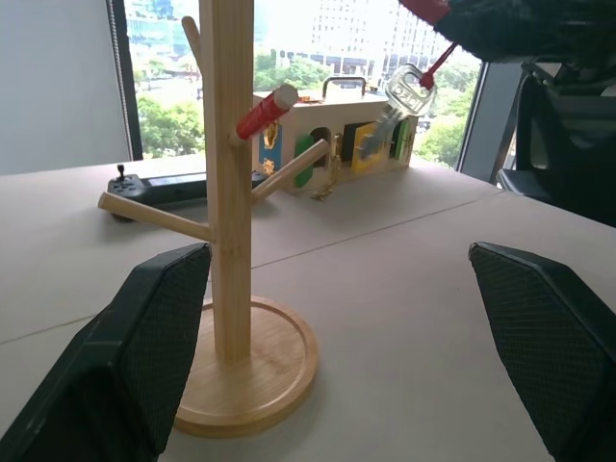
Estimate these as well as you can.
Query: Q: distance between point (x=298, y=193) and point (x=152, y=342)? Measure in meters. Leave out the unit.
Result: 0.528
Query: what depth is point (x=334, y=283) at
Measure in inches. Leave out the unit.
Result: 15.2
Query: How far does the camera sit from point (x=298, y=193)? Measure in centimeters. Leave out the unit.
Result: 58.9
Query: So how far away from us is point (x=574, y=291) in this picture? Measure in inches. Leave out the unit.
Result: 2.8
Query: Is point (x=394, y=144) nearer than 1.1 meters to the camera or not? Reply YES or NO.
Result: YES
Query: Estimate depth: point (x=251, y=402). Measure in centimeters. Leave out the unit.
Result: 23.8
